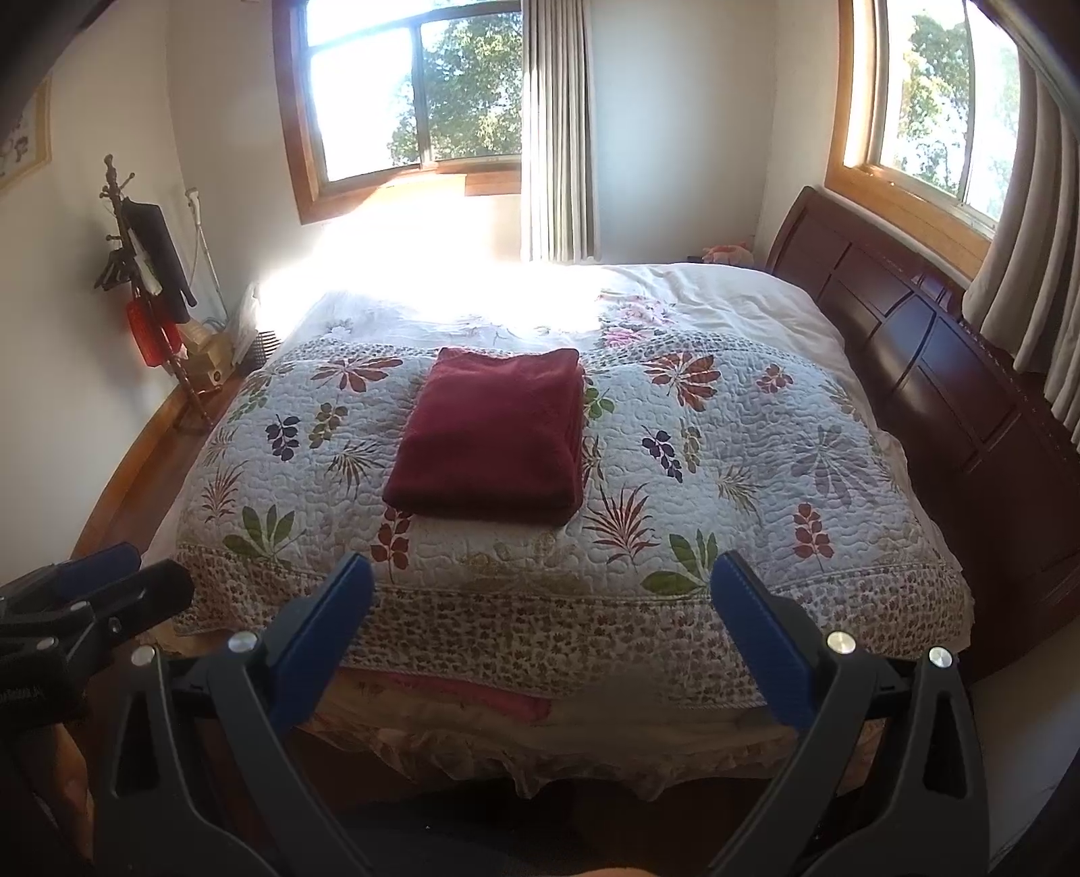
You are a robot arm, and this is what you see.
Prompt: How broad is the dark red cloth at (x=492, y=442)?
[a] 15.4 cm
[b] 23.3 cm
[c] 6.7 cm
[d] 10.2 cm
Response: b

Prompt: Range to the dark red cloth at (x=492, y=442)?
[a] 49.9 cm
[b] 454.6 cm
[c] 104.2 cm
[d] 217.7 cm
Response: a

